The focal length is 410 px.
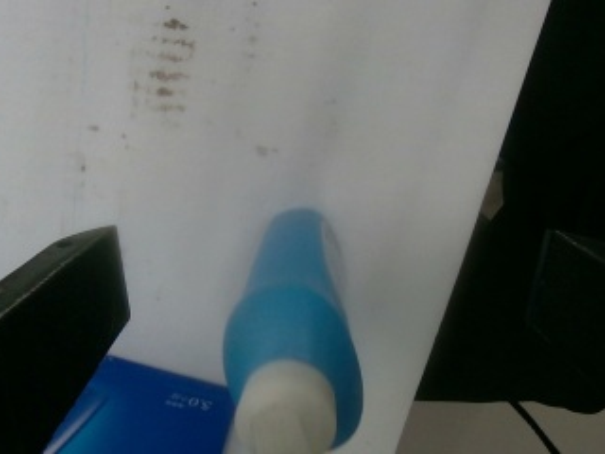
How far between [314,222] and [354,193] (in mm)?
41

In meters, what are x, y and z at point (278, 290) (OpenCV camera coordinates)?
(-0.009, 0.024, 0.158)

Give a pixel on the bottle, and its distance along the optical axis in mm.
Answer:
(292, 331), 146 mm

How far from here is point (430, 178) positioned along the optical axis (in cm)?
29.5

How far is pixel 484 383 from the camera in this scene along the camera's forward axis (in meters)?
0.454

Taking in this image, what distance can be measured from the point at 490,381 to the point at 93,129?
0.458m

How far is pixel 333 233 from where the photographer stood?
307 mm

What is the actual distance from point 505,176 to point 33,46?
0.426 metres

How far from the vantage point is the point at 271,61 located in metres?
0.281

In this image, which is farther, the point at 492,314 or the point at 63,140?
the point at 492,314

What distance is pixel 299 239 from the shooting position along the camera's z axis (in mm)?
233

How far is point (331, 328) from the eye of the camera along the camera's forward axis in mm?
152

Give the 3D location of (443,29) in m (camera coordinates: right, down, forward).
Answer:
(0.092, -0.130, 0.272)

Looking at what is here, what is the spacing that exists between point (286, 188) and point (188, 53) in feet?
0.380

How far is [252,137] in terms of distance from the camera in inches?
11.54

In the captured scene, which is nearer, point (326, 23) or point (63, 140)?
point (326, 23)

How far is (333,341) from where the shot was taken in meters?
0.149

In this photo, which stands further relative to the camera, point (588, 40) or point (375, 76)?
point (588, 40)
